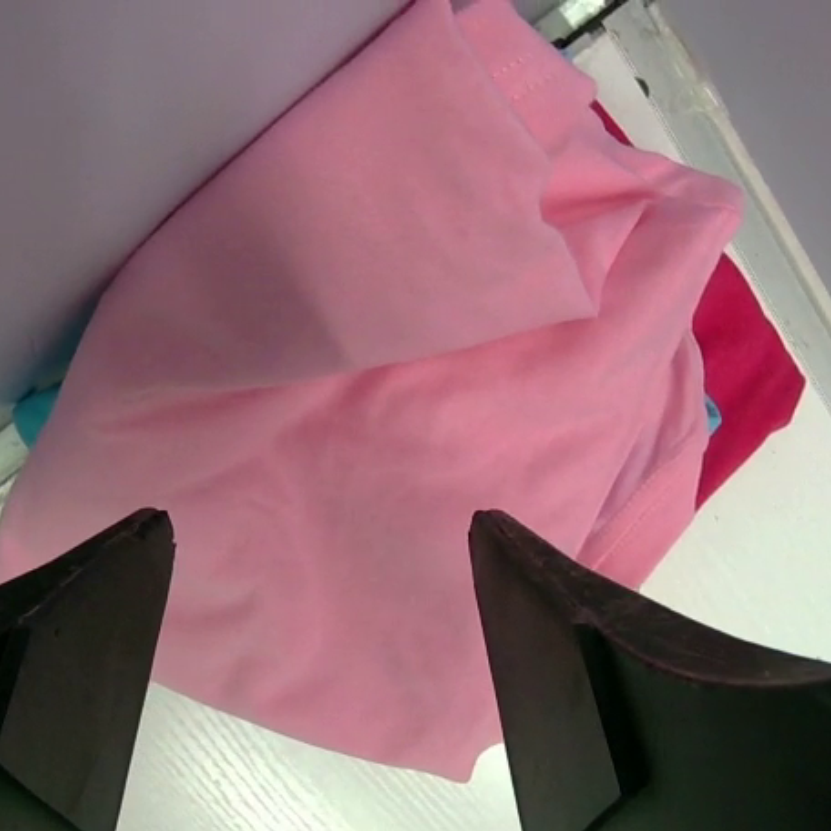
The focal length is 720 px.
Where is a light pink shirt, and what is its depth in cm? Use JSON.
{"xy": [379, 420], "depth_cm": 23.5}
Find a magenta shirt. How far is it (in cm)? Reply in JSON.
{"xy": [753, 374], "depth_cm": 32.4}
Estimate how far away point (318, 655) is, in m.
0.256
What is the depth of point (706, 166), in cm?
32.8
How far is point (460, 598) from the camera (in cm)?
25.1
